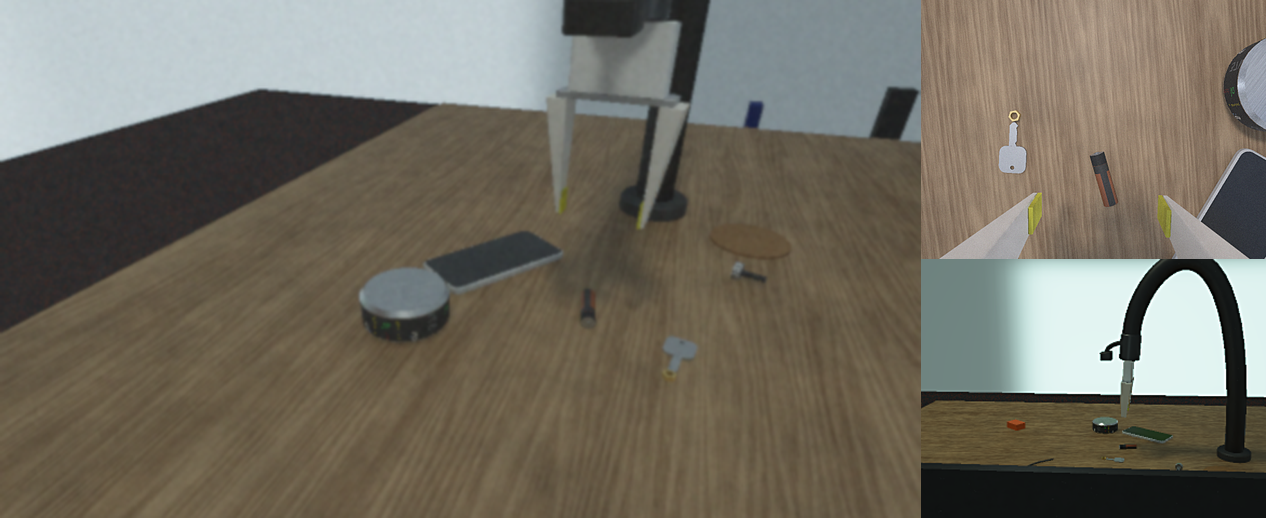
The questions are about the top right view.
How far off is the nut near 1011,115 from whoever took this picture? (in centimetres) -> Close to 25.9 cm.
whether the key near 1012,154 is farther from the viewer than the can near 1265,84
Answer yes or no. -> yes
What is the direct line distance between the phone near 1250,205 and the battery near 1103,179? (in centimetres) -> Around 14.0 cm, point to point.
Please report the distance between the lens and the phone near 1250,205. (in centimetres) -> It's 25.0 cm away.
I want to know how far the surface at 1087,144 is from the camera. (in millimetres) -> I'd say 260 mm.
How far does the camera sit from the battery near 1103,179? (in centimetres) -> The camera is 24.7 cm from the battery near 1103,179.
